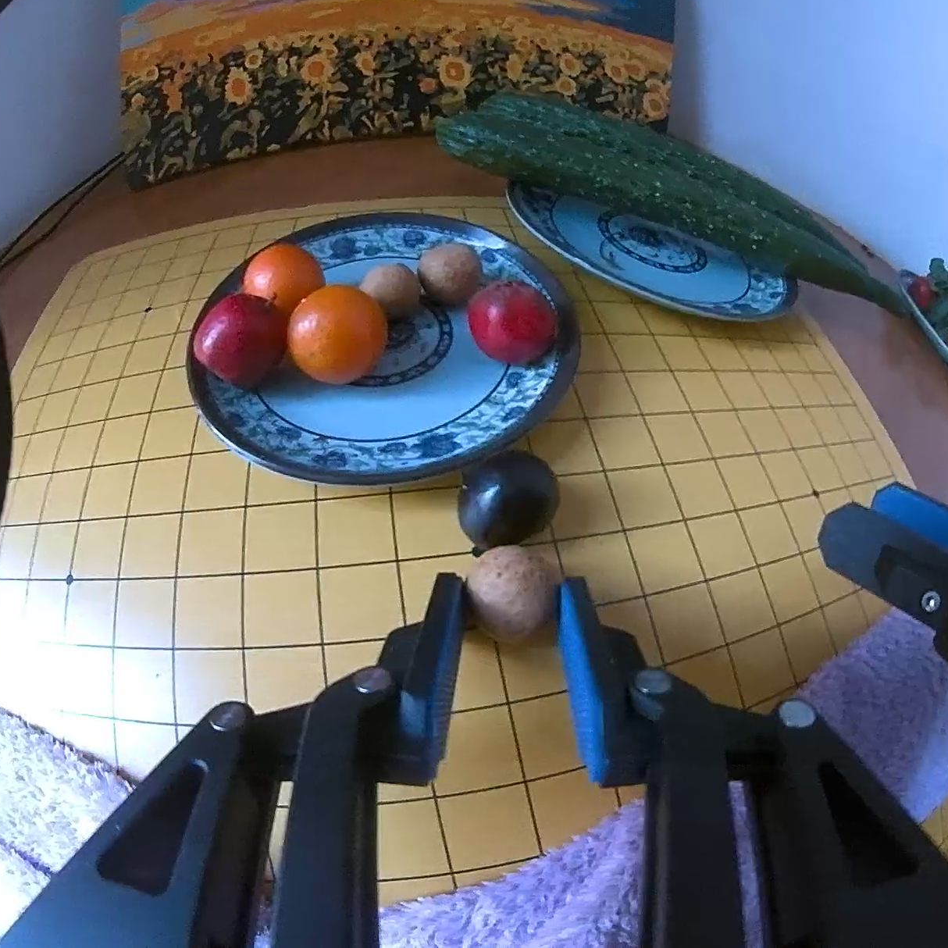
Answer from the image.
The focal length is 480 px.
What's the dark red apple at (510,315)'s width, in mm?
Looks like 30 millimetres.

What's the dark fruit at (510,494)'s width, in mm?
Looks like 28 millimetres.

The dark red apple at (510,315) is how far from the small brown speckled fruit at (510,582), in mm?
Close to 87 millimetres.

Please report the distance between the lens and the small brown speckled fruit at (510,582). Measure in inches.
The small brown speckled fruit at (510,582) sits about 4.3 inches away.

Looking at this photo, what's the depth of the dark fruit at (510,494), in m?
The dark fruit at (510,494) sits about 0.122 metres away.

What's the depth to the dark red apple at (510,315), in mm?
The camera is 151 millimetres from the dark red apple at (510,315).

